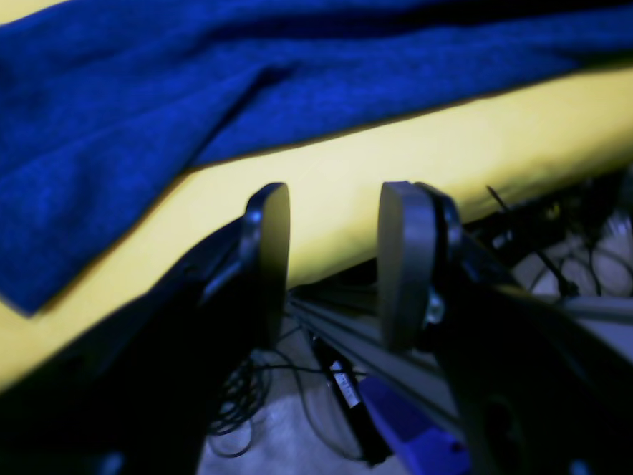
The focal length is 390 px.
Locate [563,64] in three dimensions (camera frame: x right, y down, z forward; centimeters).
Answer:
(11.9, -8.4, 17.7)

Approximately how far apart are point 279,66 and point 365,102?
3.8cm

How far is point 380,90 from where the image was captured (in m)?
0.164

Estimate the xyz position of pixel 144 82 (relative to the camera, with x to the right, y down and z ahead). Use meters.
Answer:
(-0.065, -0.059, 0.154)

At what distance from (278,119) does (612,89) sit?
16.7 centimetres

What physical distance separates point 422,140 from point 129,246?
0.123 metres

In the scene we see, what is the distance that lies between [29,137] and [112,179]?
0.032 m

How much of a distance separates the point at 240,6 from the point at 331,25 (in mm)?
37

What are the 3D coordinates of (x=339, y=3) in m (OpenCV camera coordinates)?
(0.010, -0.095, 0.158)

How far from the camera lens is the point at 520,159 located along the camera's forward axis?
17.0cm

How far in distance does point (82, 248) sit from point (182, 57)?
0.264ft

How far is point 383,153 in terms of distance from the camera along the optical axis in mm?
163

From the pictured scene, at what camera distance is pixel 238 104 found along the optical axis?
6.11 inches

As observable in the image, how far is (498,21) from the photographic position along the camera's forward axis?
0.577 feet

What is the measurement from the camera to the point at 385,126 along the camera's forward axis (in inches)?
6.46

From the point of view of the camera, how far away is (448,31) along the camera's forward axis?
172 millimetres

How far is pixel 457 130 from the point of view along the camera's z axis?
6.62 inches

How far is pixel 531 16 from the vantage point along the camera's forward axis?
17.8 cm
